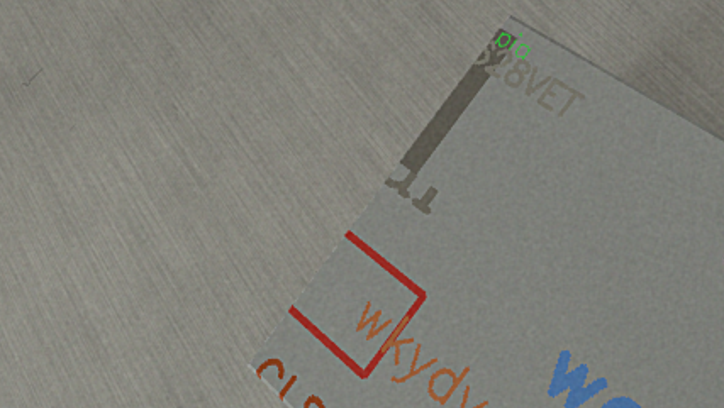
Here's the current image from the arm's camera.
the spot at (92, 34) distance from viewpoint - 0.338 meters
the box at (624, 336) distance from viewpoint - 0.173 meters
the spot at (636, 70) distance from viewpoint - 0.246 meters
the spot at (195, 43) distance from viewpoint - 0.316 meters
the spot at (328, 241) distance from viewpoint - 0.272 meters
